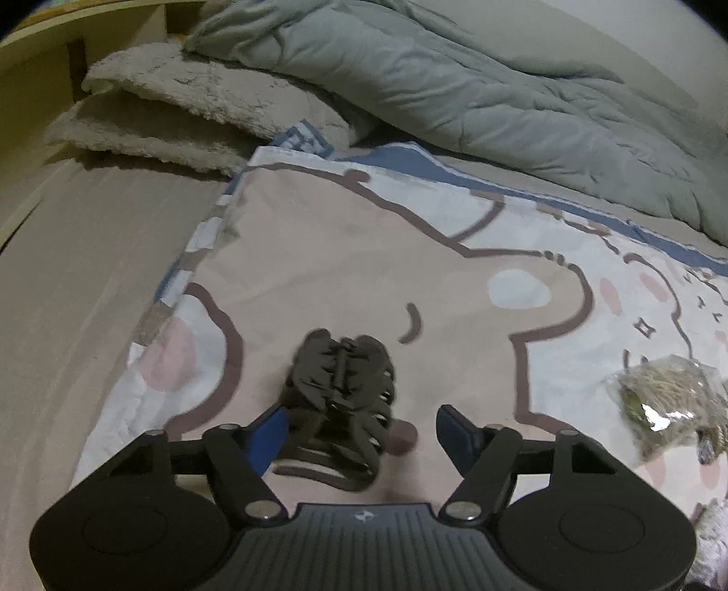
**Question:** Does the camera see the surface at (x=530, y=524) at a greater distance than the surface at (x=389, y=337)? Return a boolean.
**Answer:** False

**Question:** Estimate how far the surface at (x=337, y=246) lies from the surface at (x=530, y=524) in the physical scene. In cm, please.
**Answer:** I'd say 25.0 cm.

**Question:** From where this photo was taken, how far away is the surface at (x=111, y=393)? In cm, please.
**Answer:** Estimated at 15.7 cm.

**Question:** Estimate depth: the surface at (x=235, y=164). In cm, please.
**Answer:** I'd estimate 35.2 cm.

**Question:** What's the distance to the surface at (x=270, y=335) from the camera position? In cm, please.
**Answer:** Approximately 21.6 cm.

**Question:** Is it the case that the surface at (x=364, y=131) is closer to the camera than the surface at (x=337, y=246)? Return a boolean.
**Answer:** False

